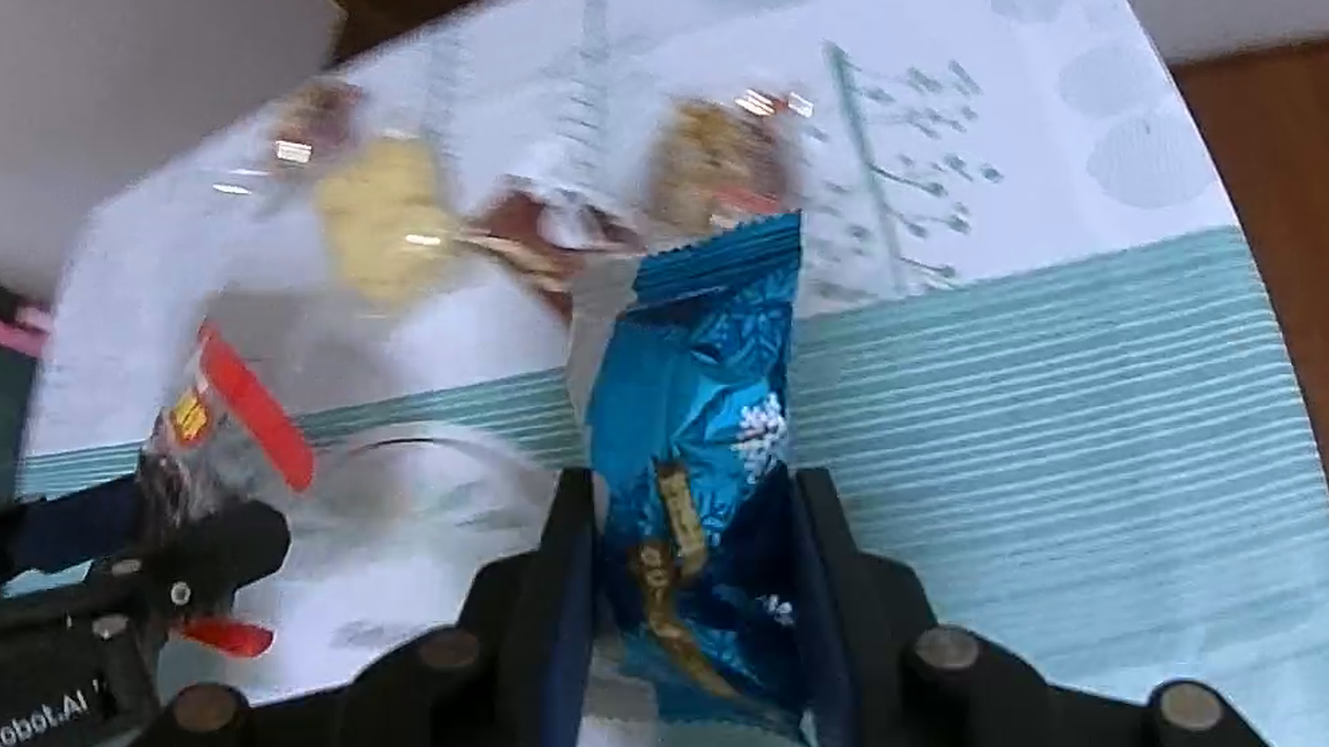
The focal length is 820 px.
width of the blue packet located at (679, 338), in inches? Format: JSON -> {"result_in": 1.1}
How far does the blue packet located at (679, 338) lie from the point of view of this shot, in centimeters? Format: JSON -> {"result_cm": 12.7}
